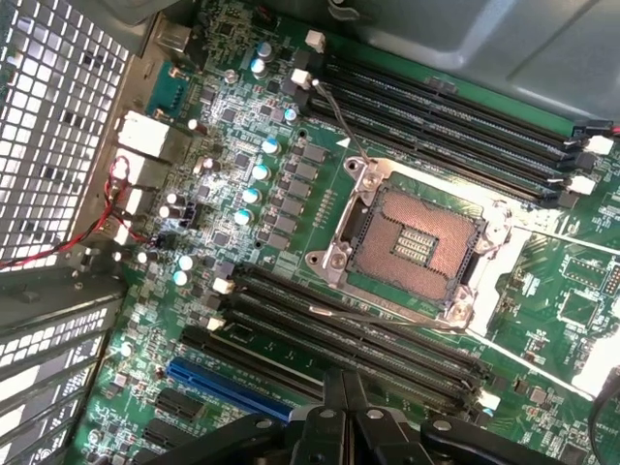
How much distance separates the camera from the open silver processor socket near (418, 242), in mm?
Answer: 207 mm
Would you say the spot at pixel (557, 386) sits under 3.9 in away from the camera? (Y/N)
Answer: N
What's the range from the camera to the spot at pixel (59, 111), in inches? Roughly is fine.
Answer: 6 in
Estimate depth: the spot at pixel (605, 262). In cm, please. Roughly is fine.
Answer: 20 cm
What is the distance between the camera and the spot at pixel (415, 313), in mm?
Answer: 208 mm
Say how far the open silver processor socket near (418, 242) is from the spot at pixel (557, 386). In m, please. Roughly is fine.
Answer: 0.11 m
